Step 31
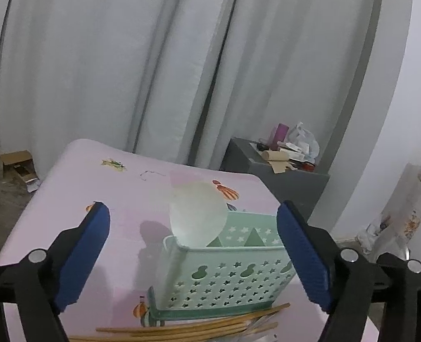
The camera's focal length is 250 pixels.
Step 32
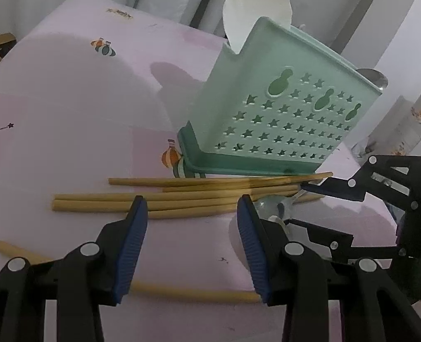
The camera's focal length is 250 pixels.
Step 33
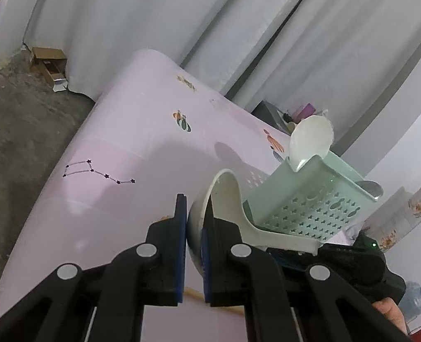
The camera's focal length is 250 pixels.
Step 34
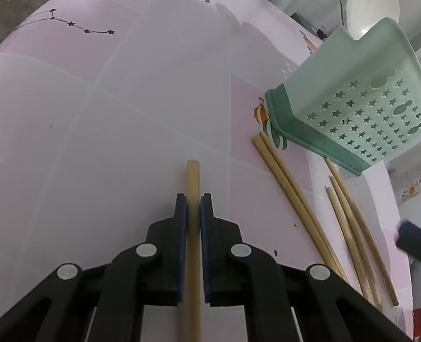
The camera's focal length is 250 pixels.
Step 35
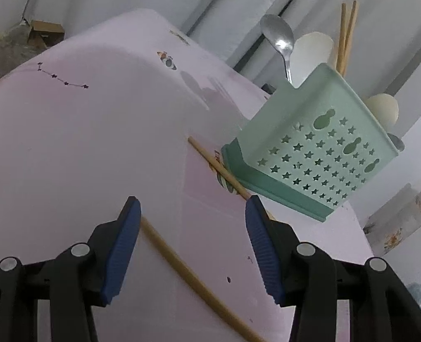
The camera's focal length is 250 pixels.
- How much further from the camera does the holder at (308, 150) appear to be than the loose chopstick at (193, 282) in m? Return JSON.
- {"result_m": 0.09}
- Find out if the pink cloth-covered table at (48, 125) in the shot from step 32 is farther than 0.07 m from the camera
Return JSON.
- {"result": true}
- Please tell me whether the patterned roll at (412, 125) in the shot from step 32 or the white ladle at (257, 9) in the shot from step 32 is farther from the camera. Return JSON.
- {"result": "patterned roll"}
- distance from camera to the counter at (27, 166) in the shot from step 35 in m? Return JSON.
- {"result_m": 0.11}
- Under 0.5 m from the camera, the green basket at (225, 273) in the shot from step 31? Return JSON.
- {"result": true}
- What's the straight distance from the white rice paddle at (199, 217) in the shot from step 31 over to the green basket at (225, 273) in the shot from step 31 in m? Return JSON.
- {"result_m": 0.07}
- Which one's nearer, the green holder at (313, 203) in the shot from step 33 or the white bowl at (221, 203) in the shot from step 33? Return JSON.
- {"result": "white bowl"}
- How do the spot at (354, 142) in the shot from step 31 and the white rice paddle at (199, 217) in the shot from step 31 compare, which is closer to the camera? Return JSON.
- {"result": "white rice paddle at (199, 217) in the shot from step 31"}
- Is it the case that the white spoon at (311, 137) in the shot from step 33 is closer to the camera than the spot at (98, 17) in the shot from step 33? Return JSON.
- {"result": true}
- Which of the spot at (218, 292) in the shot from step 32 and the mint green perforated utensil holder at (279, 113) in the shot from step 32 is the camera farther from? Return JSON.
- {"result": "mint green perforated utensil holder at (279, 113) in the shot from step 32"}
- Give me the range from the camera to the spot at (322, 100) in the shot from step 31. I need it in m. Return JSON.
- {"result_m": 1.45}
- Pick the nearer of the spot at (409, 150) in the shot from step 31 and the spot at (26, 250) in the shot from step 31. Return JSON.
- {"result": "spot at (26, 250) in the shot from step 31"}
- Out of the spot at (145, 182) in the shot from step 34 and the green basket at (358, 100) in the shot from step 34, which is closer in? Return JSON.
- {"result": "spot at (145, 182) in the shot from step 34"}
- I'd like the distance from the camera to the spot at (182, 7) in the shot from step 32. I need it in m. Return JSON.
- {"result_m": 0.84}
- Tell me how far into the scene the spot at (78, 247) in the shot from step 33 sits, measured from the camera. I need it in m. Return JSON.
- {"result_m": 0.17}
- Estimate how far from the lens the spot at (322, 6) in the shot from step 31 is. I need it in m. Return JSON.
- {"result_m": 1.13}
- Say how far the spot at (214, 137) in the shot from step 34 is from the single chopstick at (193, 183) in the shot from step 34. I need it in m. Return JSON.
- {"result_m": 0.05}
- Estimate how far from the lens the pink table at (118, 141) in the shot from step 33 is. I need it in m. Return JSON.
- {"result_m": 0.29}
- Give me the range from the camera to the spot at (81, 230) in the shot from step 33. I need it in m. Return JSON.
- {"result_m": 0.19}
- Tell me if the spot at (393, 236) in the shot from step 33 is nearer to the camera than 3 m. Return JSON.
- {"result": true}
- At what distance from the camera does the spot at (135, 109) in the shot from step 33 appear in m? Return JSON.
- {"result_m": 0.36}
